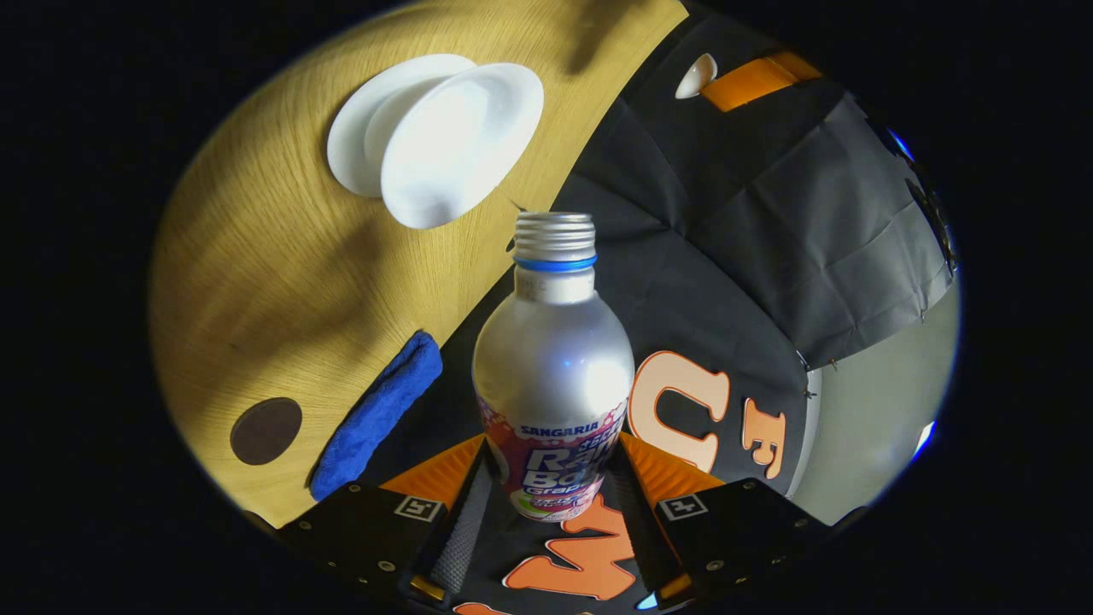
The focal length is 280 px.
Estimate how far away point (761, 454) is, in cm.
53.2
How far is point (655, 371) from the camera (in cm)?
60.7
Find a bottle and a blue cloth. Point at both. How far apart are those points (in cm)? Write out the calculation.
Bottle: pixel (552, 368), depth: about 8.4 cm
Blue cloth: pixel (412, 372), depth: about 36.1 cm
Offset across the image: about 18.9 cm
Depth offset = 36.1 - 8.4 = 27.7 cm
Distance = sqrt(offset across the image^2 + depth offset^2) = sqrt(18.9^2 + 27.7^2) = 33.5 cm
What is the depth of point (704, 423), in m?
0.567
